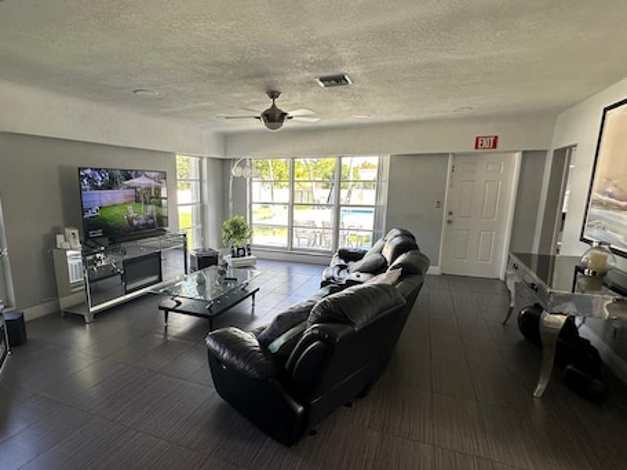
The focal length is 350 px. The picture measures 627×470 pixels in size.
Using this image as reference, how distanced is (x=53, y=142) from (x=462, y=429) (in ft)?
16.1

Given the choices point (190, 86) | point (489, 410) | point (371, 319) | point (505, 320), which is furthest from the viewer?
point (505, 320)

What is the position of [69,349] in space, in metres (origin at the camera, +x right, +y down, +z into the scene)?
(-2.29, 1.07, 3.00)

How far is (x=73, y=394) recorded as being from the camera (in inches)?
91.9

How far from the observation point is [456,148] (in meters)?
5.92

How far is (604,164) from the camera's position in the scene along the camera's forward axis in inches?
144

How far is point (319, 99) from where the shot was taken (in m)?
4.23

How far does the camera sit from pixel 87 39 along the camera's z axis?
230cm

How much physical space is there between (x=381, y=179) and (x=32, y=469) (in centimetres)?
603

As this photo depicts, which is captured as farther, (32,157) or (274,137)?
(274,137)

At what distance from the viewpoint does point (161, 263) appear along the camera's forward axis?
5.07 meters

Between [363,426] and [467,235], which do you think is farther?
[467,235]

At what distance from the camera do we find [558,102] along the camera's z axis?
4.69m

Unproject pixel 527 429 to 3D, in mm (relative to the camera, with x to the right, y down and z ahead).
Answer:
(1345, 1256, 2385)

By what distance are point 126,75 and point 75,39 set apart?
85cm

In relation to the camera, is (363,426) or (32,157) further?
(32,157)

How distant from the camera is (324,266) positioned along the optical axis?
6749mm

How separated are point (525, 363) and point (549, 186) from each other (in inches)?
123

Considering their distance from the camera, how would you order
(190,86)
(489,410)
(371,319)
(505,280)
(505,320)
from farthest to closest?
(505,280) > (505,320) > (190,86) > (489,410) > (371,319)

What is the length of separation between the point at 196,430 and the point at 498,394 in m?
2.21

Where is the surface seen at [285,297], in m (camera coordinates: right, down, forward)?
(-0.42, 0.87, 4.83)

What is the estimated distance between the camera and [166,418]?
2.17m

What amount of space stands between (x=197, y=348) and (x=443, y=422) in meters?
2.11
